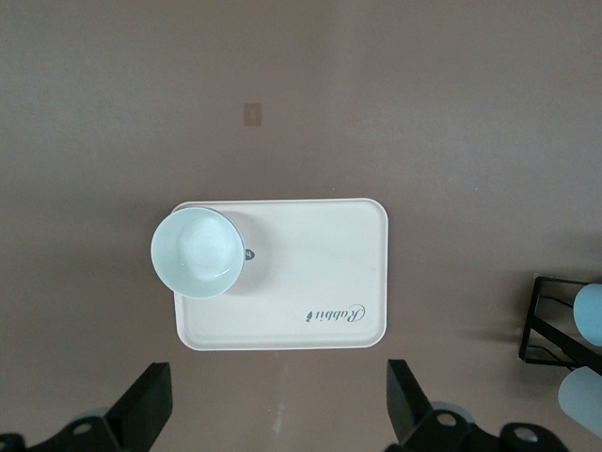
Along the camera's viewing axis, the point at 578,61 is 47.9 cm out.
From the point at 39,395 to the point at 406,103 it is 69.5 cm.
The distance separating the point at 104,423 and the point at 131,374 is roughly 51.5 cm.
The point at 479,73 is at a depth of 48.3 cm.
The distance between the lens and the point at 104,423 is 10.8 cm.
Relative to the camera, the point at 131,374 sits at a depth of 55.2 cm.
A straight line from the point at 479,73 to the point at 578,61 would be 13.1 cm long.
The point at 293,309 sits 53.3 cm from the camera.
